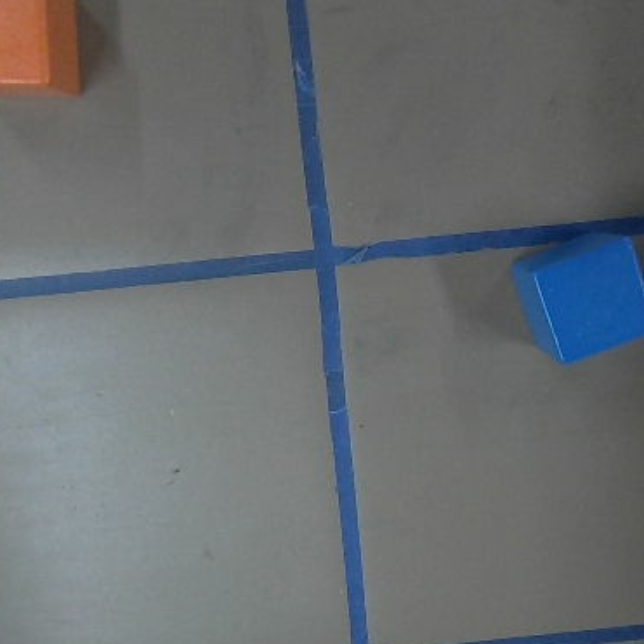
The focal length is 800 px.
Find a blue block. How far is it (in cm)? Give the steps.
Position in the image: (580, 289)
Edge pixels: (529, 317), (641, 275)
Span in pixels = √((641 - 529)² + (317 - 275)²) = 120 px
Physical span ≈ 5.7 cm
Distance = focal length × physical span / span in pixels = 800 × 5.7 / 120 = 38.0 cm
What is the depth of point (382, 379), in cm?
44.0
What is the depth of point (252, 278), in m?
0.43
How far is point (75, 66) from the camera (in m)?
0.39
